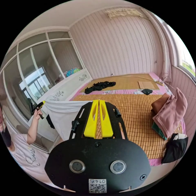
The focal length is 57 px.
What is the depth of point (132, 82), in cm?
105.9
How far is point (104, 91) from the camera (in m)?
1.134
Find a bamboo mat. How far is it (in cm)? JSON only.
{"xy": [132, 114], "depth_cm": 55.6}
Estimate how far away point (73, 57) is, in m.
1.638
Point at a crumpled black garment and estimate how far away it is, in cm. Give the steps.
Position in the image: (99, 86)
Endpoints: (84, 90), (115, 82)
Apparent span = sqrt((115 - 84)**2 + (90 - 82)**2) = 32 px
True span ~ 74.8 cm
Distance from the camera = focal length * true span / apparent span = 57 * 74.8 / 32 = 133.2 cm
